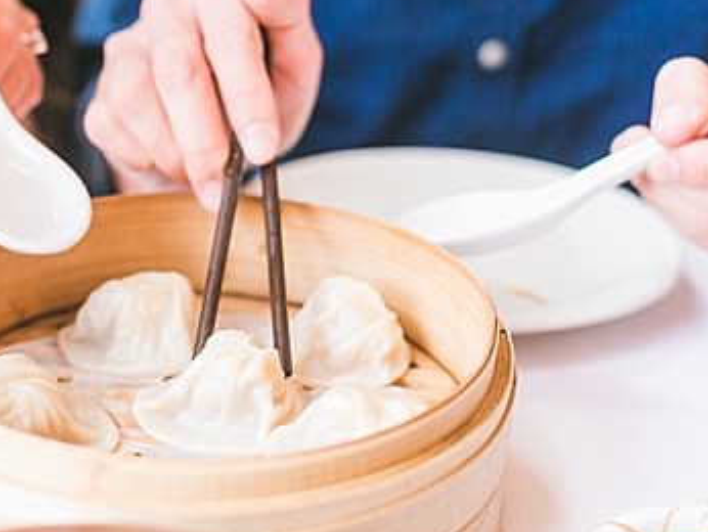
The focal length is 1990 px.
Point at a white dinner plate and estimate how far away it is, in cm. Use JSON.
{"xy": [528, 271], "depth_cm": 82.4}
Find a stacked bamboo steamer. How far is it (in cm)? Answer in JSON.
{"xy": [281, 502], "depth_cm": 54.6}
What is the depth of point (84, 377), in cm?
68.1
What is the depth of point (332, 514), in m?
0.551
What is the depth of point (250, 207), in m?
0.722
